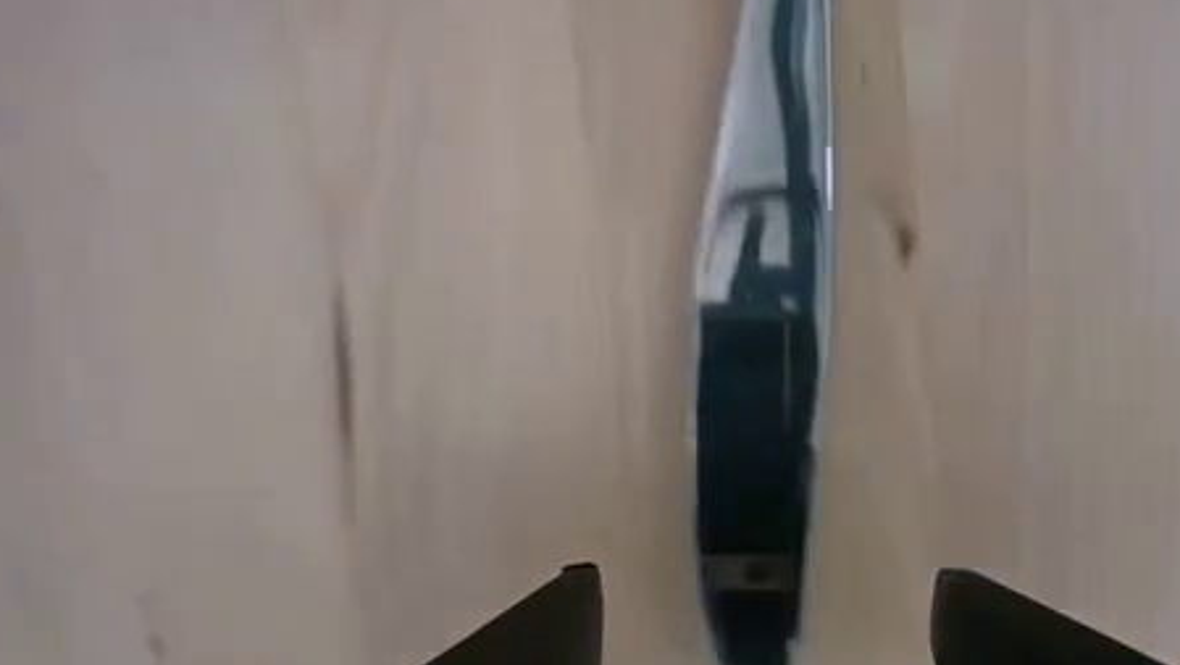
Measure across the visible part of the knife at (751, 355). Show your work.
True size ≈ 2.0 cm
Edges: (695, 353), (824, 359)
Size in the image = √((824 - 695)² + (359 - 353)²) = 129 px
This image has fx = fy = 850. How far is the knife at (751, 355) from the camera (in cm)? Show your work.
Depth = focal length × true size / size in the image = 850 × 2.0 / 129 = 13.2 cm
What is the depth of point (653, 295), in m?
0.137
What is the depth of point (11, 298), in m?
0.138
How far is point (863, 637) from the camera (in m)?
0.140
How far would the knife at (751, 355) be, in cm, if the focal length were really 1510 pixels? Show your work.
Depth = focal length × true size / size in the image = 1510 × 2.0 / 129 = 23.4 cm
